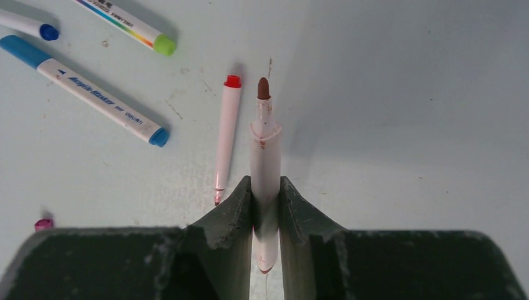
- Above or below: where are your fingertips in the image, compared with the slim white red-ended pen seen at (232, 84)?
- below
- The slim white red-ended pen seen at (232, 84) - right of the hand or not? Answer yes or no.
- no
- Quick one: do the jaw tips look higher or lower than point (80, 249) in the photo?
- higher
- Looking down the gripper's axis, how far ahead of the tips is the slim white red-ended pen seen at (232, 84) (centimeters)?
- 3.9 cm
